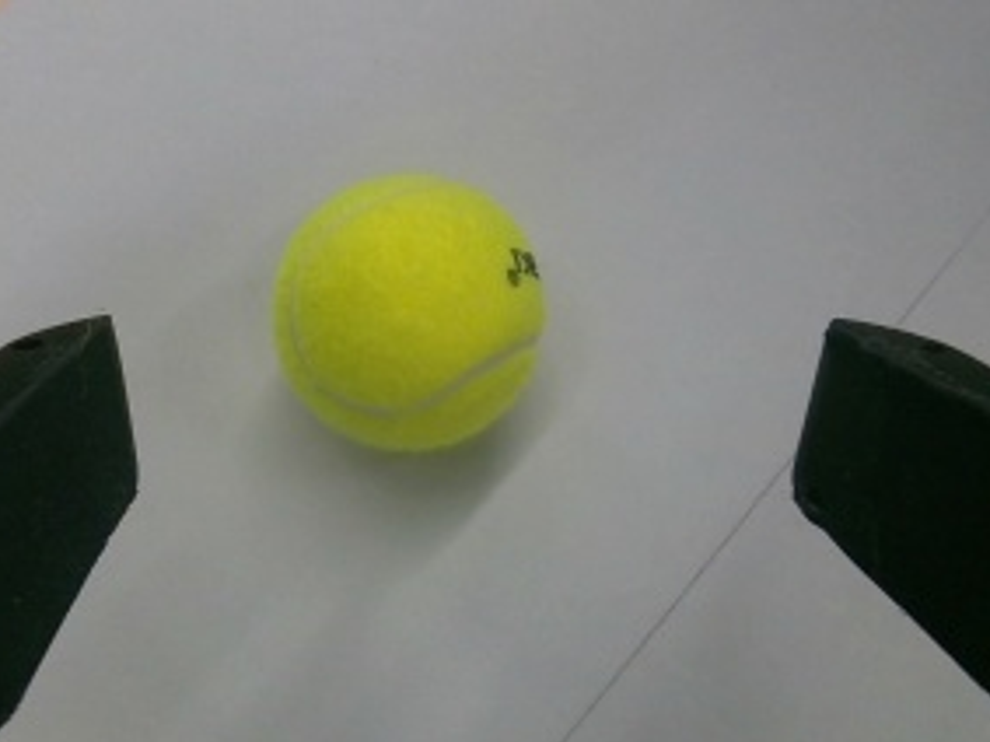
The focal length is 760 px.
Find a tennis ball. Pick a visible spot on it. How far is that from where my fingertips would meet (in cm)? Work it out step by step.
Where the fingertips would meet: pixel (450, 387), depth ~ 10.8 cm
Tennis ball: pixel (407, 302), depth ~ 15.6 cm
Forward = object depth - fingertip depth = 15.6 - 10.8 = 4.8 cm
Right of the fingertips ~ -0.7 cm
Down from the fingertips ~ -1.9 cm
Total distance = sqrt(forward**2 + right**2 + down**2) = sqrt(4.8**2 + (-0.7)**2 + (-1.9)**2) = 5.2 cm
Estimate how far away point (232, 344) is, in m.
0.218
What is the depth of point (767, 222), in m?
0.249
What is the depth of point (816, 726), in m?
0.186
